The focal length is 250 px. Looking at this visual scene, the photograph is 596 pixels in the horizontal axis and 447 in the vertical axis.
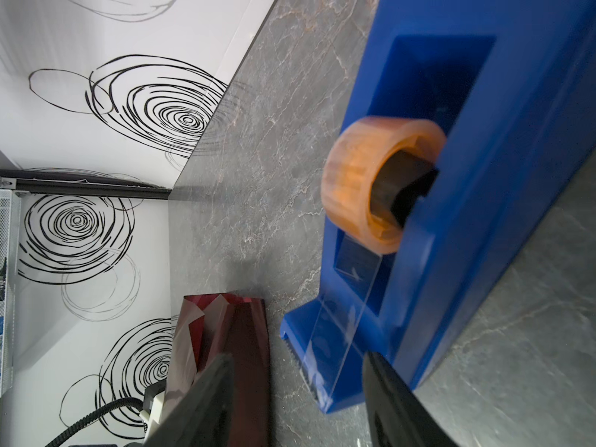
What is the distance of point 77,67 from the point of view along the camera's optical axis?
392mm

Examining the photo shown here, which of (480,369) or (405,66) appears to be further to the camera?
(480,369)

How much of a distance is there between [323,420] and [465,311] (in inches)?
6.35

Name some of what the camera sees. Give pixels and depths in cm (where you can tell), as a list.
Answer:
- clear tape strip [338,329]
- blue tape dispenser [470,194]: 6.3 cm

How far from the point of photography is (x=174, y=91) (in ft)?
1.505

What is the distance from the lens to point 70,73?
0.403 metres

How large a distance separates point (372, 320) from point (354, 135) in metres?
0.070

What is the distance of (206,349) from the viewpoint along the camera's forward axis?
234 mm

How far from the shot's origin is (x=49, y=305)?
2.268 ft

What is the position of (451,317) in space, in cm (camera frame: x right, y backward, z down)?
(6.1, -10.0, 3.5)

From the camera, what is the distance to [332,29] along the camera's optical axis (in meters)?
0.199

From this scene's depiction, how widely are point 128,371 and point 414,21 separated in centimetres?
100.4

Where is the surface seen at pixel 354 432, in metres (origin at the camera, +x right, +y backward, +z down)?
(0.040, -0.178, 0.139)

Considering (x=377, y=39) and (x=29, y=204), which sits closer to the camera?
(x=377, y=39)

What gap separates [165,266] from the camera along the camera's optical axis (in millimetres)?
862

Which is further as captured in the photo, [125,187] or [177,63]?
[125,187]

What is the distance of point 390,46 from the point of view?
80mm

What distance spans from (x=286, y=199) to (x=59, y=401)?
2.915 ft
